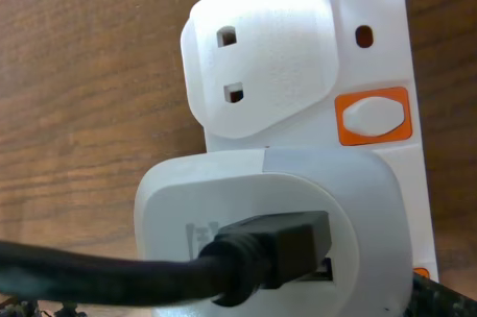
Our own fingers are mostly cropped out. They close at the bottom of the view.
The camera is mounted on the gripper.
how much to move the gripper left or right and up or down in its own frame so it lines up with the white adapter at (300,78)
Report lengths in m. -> 0.030 metres to the right / 0.058 metres up
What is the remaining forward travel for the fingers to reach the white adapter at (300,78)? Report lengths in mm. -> 34 millimetres
